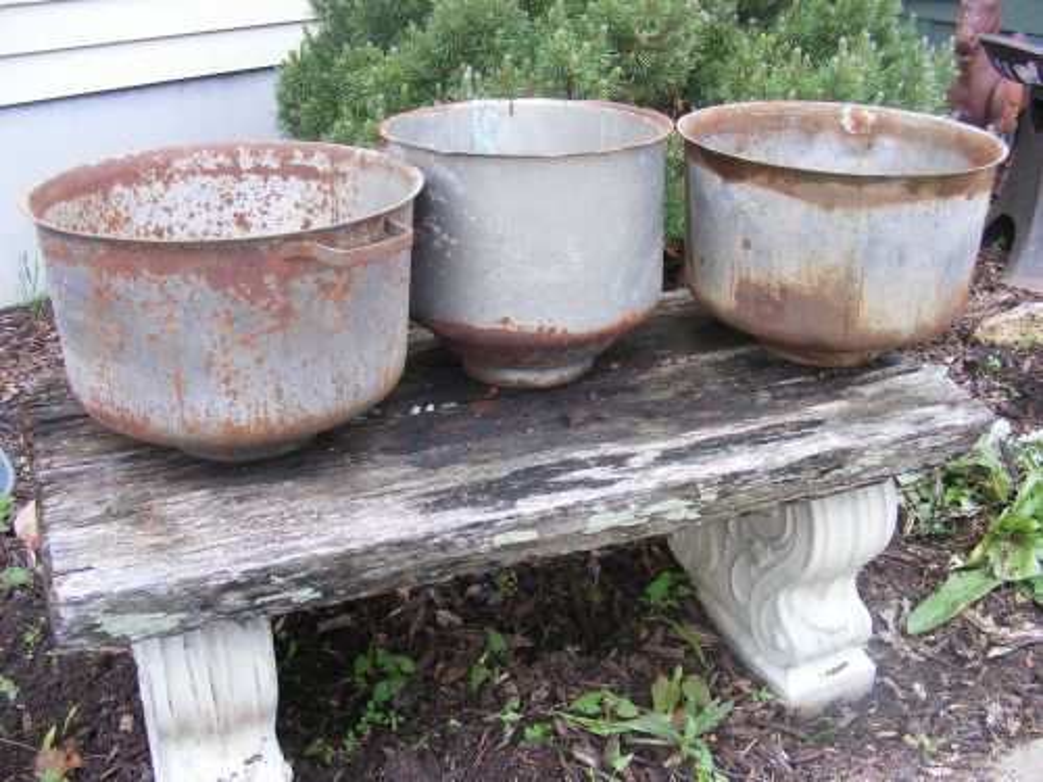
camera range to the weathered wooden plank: 1.91m
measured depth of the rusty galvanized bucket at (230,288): 1.71m
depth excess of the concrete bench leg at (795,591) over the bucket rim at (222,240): 0.63m
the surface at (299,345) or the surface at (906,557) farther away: the surface at (906,557)
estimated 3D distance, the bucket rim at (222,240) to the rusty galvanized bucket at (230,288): 0.05m
